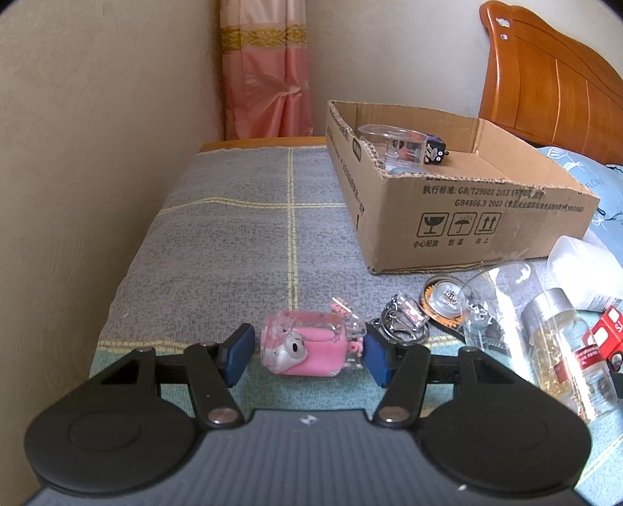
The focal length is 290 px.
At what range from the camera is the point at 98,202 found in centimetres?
24.0

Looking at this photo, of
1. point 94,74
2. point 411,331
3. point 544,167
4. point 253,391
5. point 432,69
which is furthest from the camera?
point 432,69

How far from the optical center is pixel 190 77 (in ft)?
1.489

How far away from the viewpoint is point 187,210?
25.5 cm

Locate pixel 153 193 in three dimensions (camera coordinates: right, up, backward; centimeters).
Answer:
(-22.4, 9.8, -36.9)

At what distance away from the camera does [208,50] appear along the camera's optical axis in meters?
0.521

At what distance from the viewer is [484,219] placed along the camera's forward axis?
0.175 metres

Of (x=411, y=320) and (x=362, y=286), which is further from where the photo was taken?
(x=362, y=286)

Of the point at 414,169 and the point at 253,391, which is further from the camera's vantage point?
the point at 414,169

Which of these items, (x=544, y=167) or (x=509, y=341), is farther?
(x=544, y=167)

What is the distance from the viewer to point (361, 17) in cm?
74.0

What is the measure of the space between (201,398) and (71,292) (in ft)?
0.750

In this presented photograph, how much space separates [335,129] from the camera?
28.3 cm

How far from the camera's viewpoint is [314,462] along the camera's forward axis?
0.046 metres

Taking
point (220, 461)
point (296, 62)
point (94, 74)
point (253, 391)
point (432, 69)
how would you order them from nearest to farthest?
point (220, 461), point (253, 391), point (94, 74), point (296, 62), point (432, 69)

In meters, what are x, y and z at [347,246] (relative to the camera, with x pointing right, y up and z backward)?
(0.030, 0.011, -0.226)

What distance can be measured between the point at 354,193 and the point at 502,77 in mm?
1011

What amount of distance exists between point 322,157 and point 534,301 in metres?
0.295

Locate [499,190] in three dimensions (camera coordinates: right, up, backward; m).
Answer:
(0.128, 0.047, -0.159)

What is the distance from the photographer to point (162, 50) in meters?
0.320

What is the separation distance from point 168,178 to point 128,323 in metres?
0.328

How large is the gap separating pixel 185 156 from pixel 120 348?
436mm

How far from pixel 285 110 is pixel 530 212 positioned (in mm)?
667
